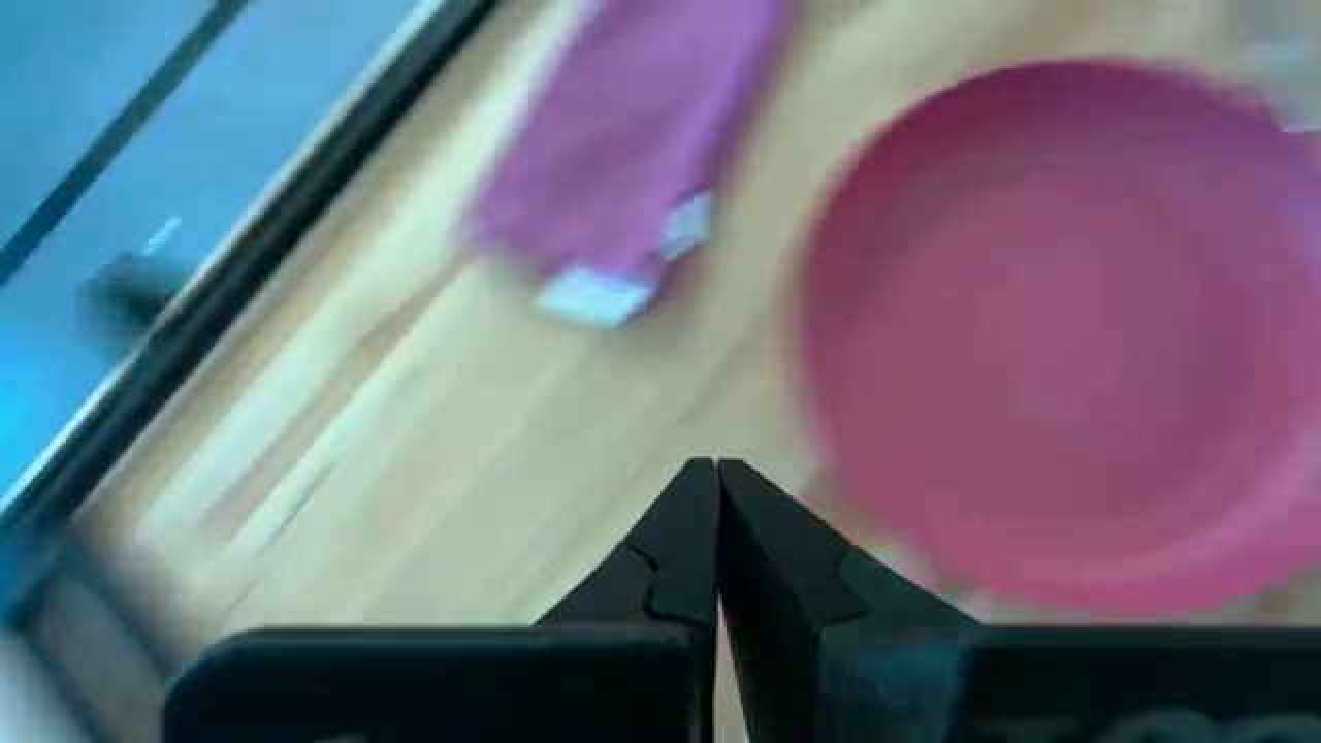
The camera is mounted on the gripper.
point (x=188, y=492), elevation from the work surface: 0.0cm.
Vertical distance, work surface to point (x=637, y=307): 1.9cm.
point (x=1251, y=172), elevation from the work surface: 1.7cm.
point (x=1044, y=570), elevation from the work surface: 2.5cm.
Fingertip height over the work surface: 23.8cm.
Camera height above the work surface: 34.9cm.
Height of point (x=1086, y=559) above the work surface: 2.1cm.
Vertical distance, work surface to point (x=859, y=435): 1.8cm.
